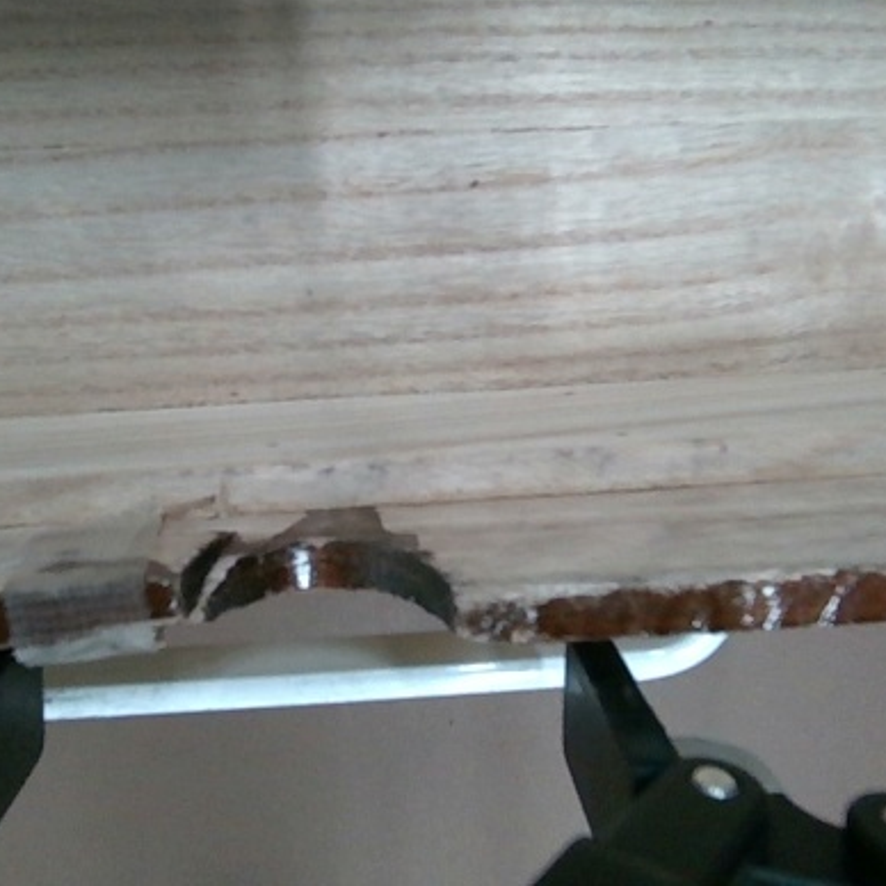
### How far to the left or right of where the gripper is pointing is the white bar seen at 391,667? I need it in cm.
right by 1.6

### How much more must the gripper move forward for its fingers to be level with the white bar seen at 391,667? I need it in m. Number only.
0.009

